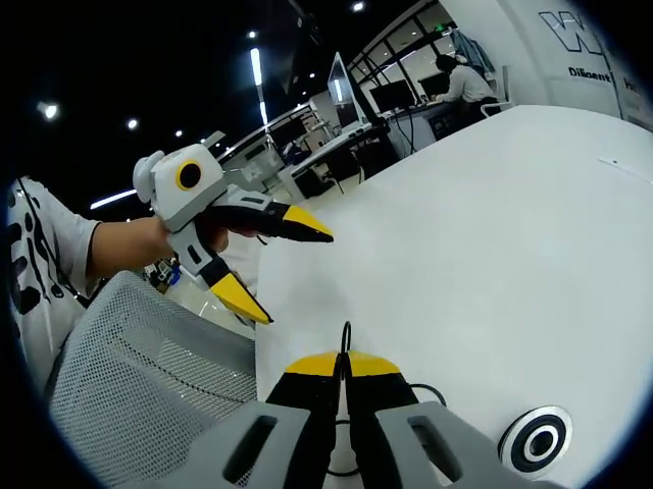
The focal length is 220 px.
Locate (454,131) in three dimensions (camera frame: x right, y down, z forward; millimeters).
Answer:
(1113, -1117, 1586)

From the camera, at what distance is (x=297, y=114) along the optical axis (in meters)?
3.981

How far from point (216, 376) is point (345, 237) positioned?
0.257m

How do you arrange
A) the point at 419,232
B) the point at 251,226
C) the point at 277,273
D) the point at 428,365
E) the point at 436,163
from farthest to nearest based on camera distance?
the point at 436,163 > the point at 277,273 > the point at 419,232 > the point at 251,226 > the point at 428,365

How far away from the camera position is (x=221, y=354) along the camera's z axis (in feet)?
0.662

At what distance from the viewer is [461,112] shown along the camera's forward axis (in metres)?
1.418

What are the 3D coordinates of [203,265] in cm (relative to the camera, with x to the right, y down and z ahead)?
(-10.8, 1.2, 15.2)

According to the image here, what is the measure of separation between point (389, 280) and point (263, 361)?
15.6 centimetres

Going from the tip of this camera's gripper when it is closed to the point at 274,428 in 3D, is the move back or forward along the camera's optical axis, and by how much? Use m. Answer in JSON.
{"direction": "back", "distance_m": 0.083}

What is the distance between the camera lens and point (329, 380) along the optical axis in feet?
0.241

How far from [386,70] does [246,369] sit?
4.484 metres

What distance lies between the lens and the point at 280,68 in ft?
1.909

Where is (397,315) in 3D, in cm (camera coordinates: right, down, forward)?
(5.0, 5.4, 16.7)

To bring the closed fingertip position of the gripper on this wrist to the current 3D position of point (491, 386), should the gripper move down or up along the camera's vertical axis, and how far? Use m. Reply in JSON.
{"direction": "down", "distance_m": 0.018}

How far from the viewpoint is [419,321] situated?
151 millimetres

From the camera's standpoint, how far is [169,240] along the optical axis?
16.3 centimetres

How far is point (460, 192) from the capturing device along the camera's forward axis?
260mm

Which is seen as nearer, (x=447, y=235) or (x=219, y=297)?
(x=219, y=297)

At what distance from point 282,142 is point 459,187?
3.463 meters

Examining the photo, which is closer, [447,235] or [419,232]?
[447,235]

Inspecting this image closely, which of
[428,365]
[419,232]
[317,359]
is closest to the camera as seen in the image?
[317,359]

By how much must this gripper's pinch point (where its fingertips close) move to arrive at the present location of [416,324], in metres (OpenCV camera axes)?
(0.058, -0.005, 0.025)

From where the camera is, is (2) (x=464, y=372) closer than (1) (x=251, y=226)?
Yes

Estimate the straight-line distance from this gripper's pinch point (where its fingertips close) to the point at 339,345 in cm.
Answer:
5.1

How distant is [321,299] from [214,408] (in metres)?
0.173

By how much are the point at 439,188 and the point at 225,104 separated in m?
4.211

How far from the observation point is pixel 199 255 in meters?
0.158
